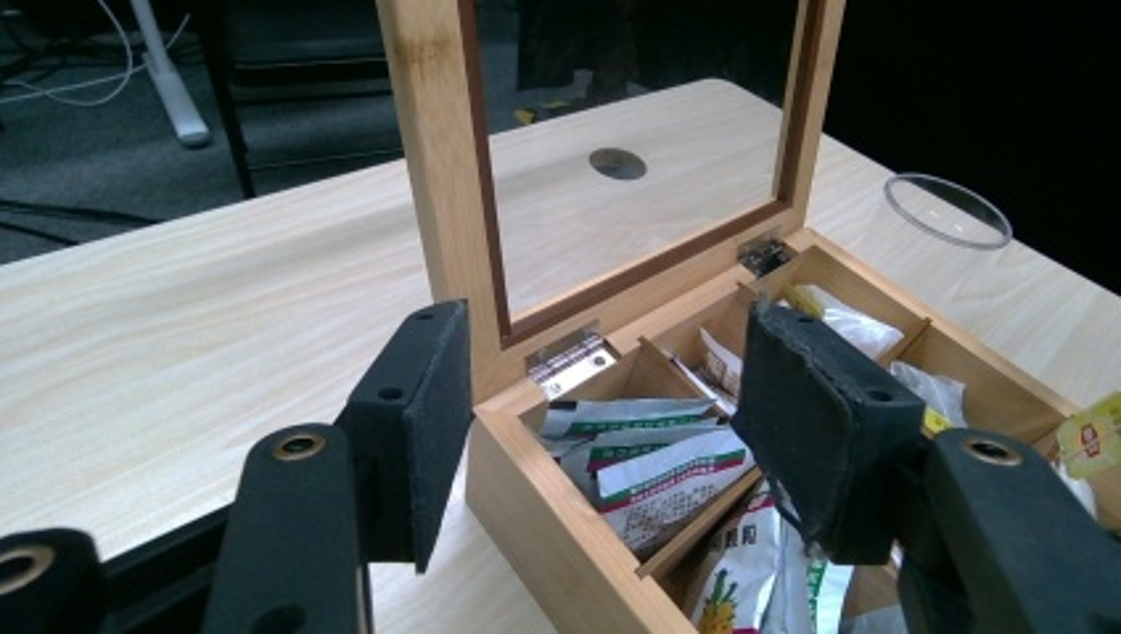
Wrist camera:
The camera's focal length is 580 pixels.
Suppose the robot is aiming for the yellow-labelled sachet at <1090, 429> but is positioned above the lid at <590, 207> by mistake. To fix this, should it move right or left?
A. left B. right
B
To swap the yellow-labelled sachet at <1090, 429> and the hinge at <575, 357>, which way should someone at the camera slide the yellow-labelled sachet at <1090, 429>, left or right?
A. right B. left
B
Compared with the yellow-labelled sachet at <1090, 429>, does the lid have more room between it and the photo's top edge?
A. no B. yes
A
